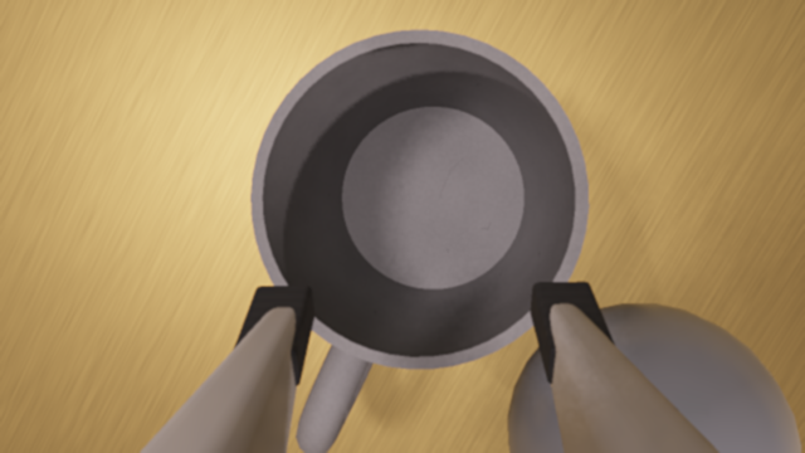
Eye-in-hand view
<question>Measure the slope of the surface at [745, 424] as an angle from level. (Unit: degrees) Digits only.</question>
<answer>36</answer>
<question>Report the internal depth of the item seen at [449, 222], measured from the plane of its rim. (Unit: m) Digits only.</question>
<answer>0.056</answer>
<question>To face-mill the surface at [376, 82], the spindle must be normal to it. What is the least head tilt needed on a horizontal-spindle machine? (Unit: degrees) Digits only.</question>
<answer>6</answer>
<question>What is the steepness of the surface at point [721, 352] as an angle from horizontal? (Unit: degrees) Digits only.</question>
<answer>62</answer>
